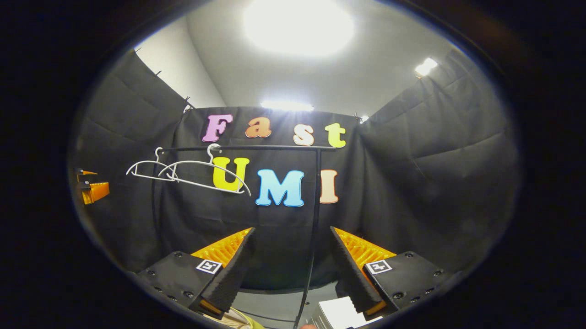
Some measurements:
Q: Judging by depth only, is the surface at (x=395, y=94) nearer to the viewer than the surface at (x=210, y=193)?
(A) Yes (B) No
A: B
Q: Judging by depth only, is the surface at (x=224, y=226) nearer to the viewer than the surface at (x=202, y=121)?
(A) Yes (B) No
A: A
Q: Judging by depth only, is the surface at (x=355, y=117) nearer to the viewer than the surface at (x=321, y=189)?
(A) Yes (B) No
A: B
Q: Straight-line distance, the surface at (x=224, y=226) to the surface at (x=200, y=117)?
(A) 121.1 centimetres (B) 200.8 centimetres
A: A
